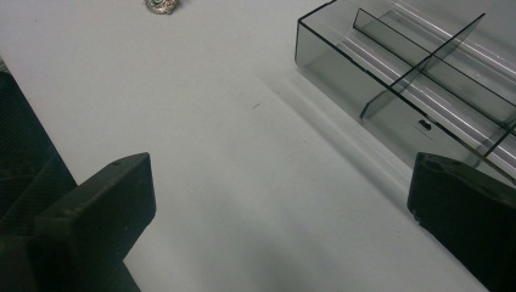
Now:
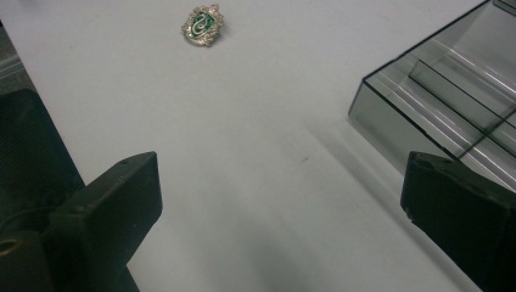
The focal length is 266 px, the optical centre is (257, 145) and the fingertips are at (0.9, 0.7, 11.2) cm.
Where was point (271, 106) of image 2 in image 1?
[227, 62]
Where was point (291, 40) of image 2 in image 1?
[247, 4]
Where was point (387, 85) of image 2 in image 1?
[333, 35]
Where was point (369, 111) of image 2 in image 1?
[320, 60]
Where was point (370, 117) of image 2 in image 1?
[320, 65]
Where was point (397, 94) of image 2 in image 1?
[347, 46]
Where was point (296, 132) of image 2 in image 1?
[249, 81]
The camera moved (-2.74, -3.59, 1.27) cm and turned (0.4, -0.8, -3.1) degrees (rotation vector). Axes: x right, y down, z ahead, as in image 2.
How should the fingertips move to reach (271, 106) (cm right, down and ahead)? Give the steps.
Match in image 1: (227, 62)
Lens distortion: small
Corrected for the turn = (227, 62) rotated by (-0.4, 0.8, 3.1) degrees = (235, 63)
Shift in y = 63 - 106 = -43 px
Pixels from centre = 63 - 145 = -82 px
Depth = (focal length * move down - pixels from centre * move ahead) / shift = (266 * (-3.59) - (-82) * 1.27) / (-43) = (-954.94 - (-104.14)) / (-43) = -850.8 / (-43) = 19.8 cm
Right of the camera = (x - centre x) * depth / focal length = (271 - 257) * 19.8 / 266 = 1.0 cm
Down from the camera = (y - centre y) * depth / focal length = (106 - 145) * 19.8 / 266 = -2.9 cm
Offset = (right, down, depth) - fingertips = (1.0, -2.9, 19.8) - (0.9, 0.7, 11.2) = (0.1, -3.6, 8.6) cm
Between the fingers? no
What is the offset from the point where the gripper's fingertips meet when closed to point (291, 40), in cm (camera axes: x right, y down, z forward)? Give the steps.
Match in image 1: (247, 4)
Lens distortion: small
Corrected for the turn = (247, 4) rotated by (-0.4, 0.8, 3.1) degrees = (258, 6)
Shift in y = 6 - 40 = -34 px
Pixels from centre = 6 - 145 = -139 px
Depth = (focal length * move down - pixels from centre * move ahead) / shift = (266 * (-3.59) - (-139) * 1.27) / (-34) = (-954.94 - (-176.53)) / (-34) = -778.41 / (-34) = 22.9 cm
Right of the camera = (x - centre x) * depth / focal length = (291 - 257) * 22.9 / 266 = 2.9 cm
Down from the camera = (y - centre y) * depth / focal length = (40 - 145) * 22.9 / 266 = -9.0 cm
Offset = (right, down, depth) - fingertips = (2.9, -9.0, 22.9) - (0.9, 0.7, 11.2) = (2.0, -9.7, 11.7) cm
Between the fingers? no
